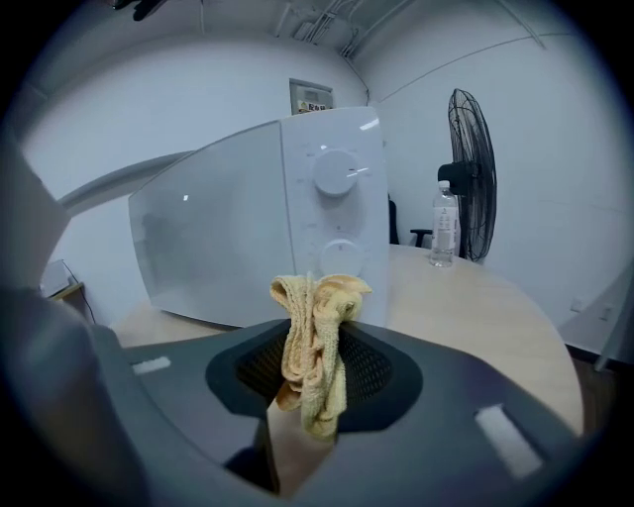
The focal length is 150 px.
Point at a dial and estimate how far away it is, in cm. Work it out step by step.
Position in the image: (335, 176)
Edges: (313, 173), (357, 173)
Apparent span = 357 - 313 = 44 px
True span ≈ 3.6 cm
Distance = focal length * true span / apparent span = 150 * 3.6 / 44 = 12.3 cm
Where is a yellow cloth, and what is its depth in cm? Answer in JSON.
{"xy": [313, 370], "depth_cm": 7.3}
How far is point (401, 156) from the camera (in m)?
1.141
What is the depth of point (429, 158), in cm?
94.0
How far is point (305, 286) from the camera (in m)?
0.095
